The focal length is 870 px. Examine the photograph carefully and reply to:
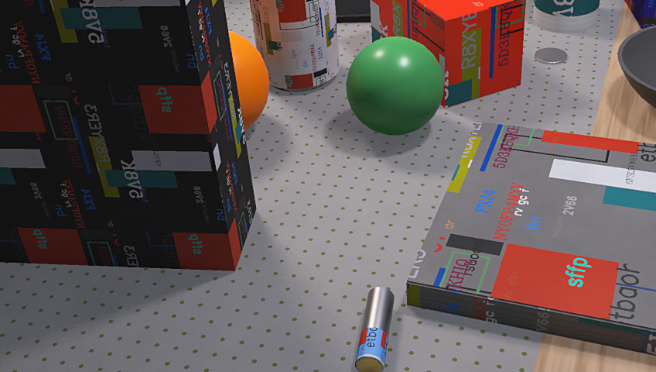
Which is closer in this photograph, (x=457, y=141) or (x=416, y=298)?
(x=416, y=298)

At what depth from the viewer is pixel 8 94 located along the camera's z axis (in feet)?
1.47

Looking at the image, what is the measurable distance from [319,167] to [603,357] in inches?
9.05

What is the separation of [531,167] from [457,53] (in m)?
0.12

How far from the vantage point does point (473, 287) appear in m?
0.45

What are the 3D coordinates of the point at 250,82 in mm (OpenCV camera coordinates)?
(-52, -69, 581)

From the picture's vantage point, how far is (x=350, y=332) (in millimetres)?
454

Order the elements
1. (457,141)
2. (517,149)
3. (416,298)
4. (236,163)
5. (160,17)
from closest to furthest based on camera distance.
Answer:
(160,17) → (416,298) → (236,163) → (517,149) → (457,141)

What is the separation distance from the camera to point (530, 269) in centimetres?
45.8

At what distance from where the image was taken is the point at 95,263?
1.681ft

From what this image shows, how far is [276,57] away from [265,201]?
13.9 centimetres

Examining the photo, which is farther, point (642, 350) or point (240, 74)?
point (240, 74)

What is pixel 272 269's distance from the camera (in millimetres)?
500

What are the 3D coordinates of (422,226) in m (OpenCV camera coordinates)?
(0.057, 0.024, 0.521)

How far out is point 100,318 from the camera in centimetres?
47.8

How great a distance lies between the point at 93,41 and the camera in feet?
1.39

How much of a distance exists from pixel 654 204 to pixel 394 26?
256 millimetres
